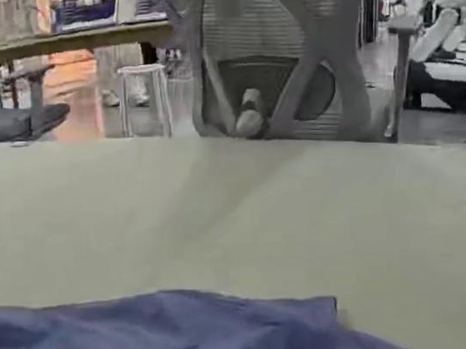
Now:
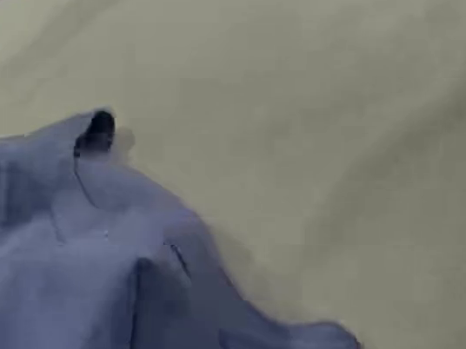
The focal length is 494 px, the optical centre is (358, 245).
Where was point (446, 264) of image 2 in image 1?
out of view
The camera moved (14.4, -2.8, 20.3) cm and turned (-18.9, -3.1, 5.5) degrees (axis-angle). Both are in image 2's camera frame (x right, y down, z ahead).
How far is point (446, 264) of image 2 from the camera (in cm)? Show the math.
In image 1: out of view, so can't triangulate
Depth by eye: about 16.6 cm
